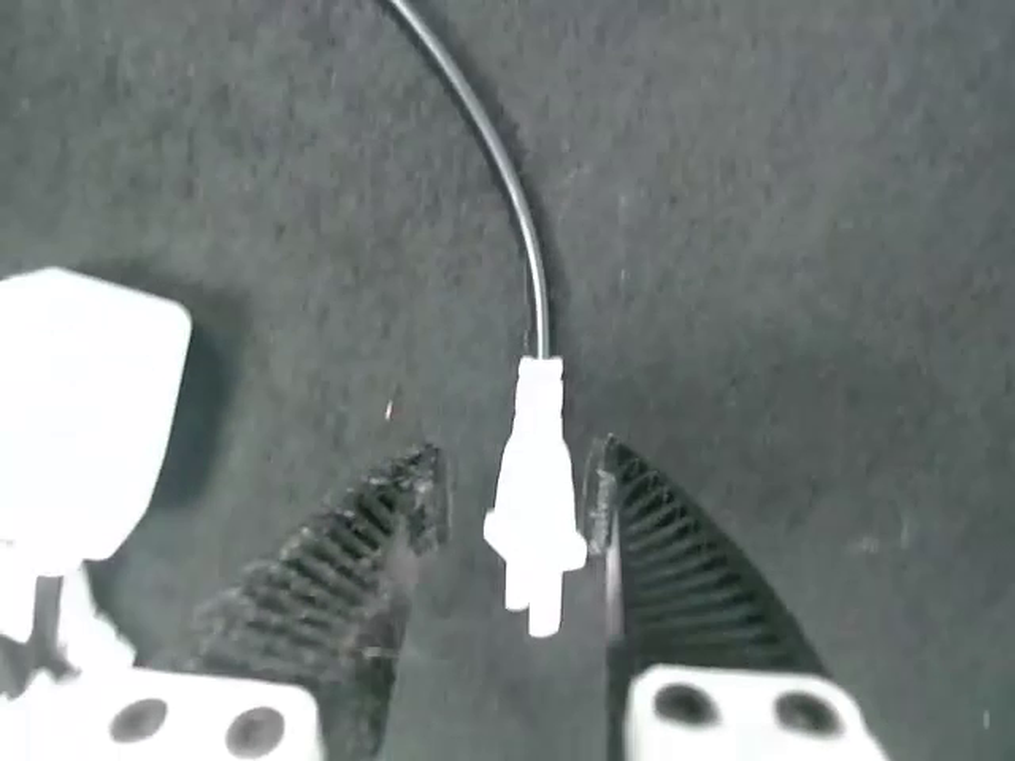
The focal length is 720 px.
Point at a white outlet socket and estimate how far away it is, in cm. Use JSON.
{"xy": [80, 413], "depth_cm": 12.6}
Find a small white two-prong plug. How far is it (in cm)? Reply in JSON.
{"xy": [538, 493], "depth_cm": 13.6}
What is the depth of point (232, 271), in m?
0.14
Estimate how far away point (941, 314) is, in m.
0.14
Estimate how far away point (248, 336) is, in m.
0.14
